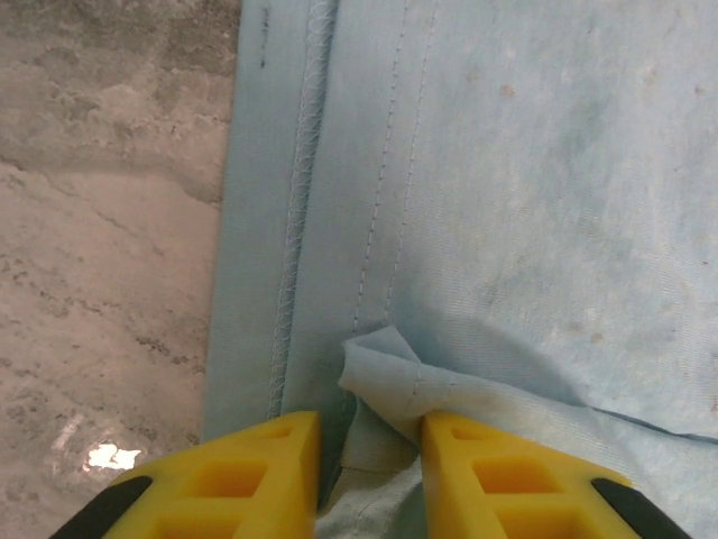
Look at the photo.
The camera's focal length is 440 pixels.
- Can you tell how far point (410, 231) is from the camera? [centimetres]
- 9.3 centimeters.
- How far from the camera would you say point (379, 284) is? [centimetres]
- 9.2 centimeters.
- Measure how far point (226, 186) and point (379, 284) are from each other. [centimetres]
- 3.6 centimeters.
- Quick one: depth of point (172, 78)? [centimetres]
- 8.0 centimeters.
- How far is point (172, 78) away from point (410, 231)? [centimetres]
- 5.4 centimeters.
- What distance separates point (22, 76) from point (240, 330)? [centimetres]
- 5.8 centimeters.
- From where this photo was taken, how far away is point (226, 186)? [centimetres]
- 8.5 centimeters.
